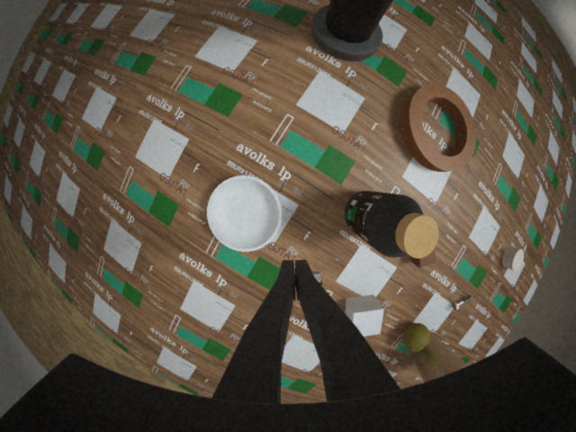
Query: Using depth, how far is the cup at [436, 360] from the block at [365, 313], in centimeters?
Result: Approximately 14.6 centimetres.
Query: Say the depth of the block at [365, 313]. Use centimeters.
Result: Approximately 23.3 centimetres.
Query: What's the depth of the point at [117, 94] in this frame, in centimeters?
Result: Approximately 22.8 centimetres.
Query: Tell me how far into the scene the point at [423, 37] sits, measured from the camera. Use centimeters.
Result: Approximately 21.6 centimetres.
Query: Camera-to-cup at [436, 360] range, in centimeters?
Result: Approximately 22.2 centimetres.
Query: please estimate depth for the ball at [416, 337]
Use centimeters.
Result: Approximately 24.3 centimetres.
